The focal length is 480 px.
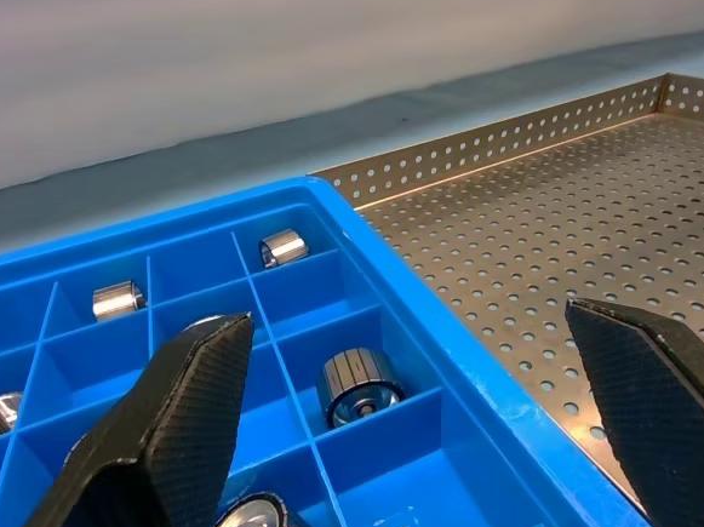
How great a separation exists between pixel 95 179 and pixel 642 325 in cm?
55.7

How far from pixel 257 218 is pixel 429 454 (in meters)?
0.166

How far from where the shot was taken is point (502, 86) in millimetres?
653

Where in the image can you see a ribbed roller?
(360, 387)

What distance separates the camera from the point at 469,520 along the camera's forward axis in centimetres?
18.0

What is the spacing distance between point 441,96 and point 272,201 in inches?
16.74

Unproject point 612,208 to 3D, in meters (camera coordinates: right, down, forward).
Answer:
(0.205, -0.043, 0.370)

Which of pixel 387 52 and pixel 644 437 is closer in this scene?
pixel 644 437

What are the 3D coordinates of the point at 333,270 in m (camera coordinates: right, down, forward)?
(-0.010, 0.004, 0.272)

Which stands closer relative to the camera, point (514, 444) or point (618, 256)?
point (514, 444)

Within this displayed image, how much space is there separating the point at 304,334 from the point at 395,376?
0.044 metres

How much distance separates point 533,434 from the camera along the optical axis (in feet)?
0.474

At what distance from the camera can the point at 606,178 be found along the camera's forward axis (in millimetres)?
413

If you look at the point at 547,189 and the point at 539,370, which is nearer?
the point at 539,370

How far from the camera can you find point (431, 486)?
188 millimetres

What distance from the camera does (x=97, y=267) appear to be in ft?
0.846

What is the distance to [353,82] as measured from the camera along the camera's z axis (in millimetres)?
597

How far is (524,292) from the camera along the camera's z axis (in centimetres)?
30.0
